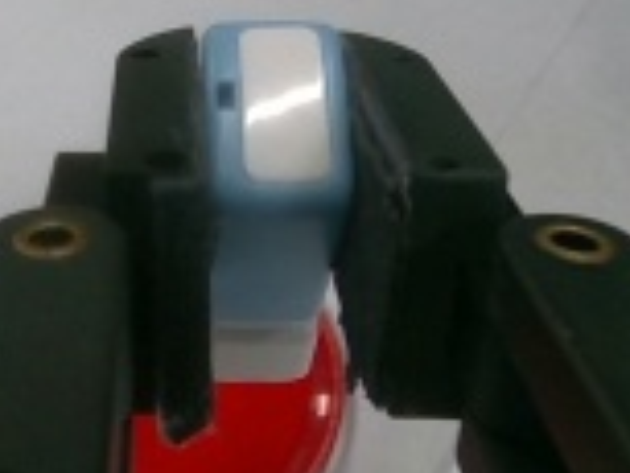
So how far away from us is the red dish at (236, 450) in this picture? 6.8 inches
What depth would a depth sensor at the camera report for the spot at pixel (294, 429)? 7.0 inches
At what distance from the camera does the spot at pixel (537, 326) appear? 2.7 inches
how far away is the spot at pixel (615, 43) from the camera in this shot 11.6 inches
